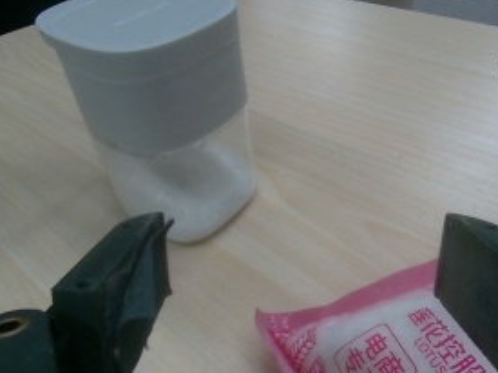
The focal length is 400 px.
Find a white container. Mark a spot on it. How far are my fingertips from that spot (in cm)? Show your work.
Where the fingertips would meet: at (296, 231), depth: about 11.2 cm
White container: at (145, 44), depth: about 15.2 cm
Ahead = object depth - fingertip depth = 15.2 - 11.2 = 4.0 cm
Right of the fingertips: about -5.5 cm
Down from the fingertips: about -7.0 cm
Total distance = sqrt(ahead^2 + right^2 + down^2) = sqrt(4.0^2 + (-5.5)^2 + (-7.0)^2) = 9.8 cm
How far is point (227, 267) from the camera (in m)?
0.215
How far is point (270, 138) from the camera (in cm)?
30.1
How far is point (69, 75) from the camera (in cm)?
17.4
